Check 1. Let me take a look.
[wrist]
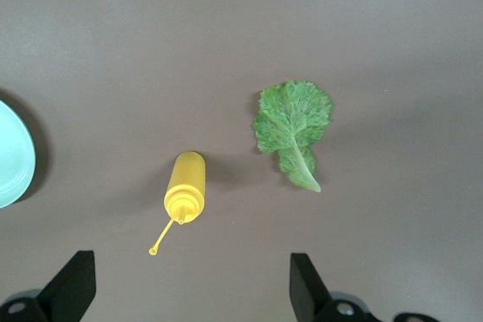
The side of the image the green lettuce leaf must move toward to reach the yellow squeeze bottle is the left.
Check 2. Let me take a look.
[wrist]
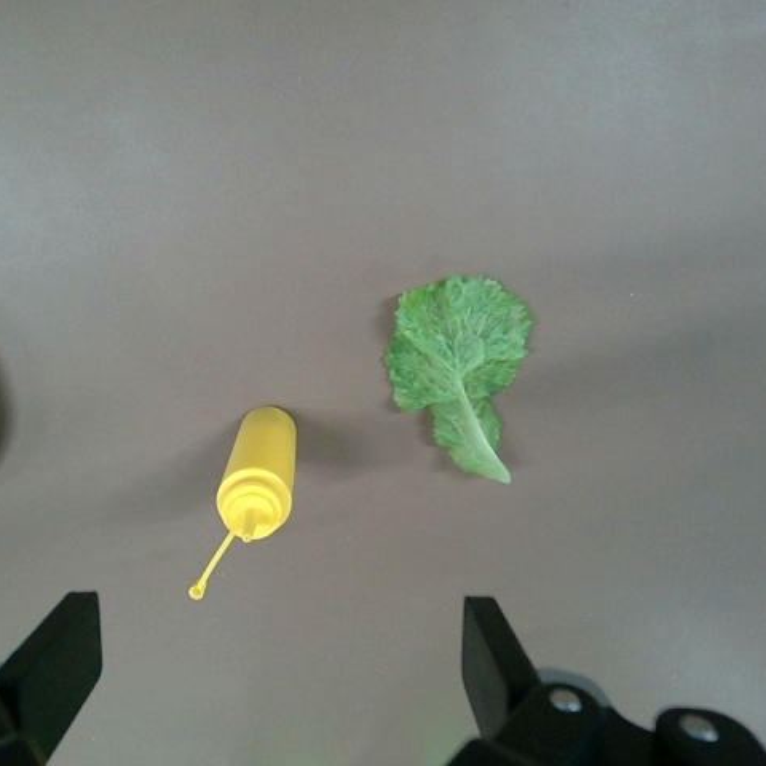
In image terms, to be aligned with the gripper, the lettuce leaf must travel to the left.
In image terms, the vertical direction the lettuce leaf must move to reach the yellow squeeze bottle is down.
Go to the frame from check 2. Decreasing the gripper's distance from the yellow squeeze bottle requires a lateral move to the left.
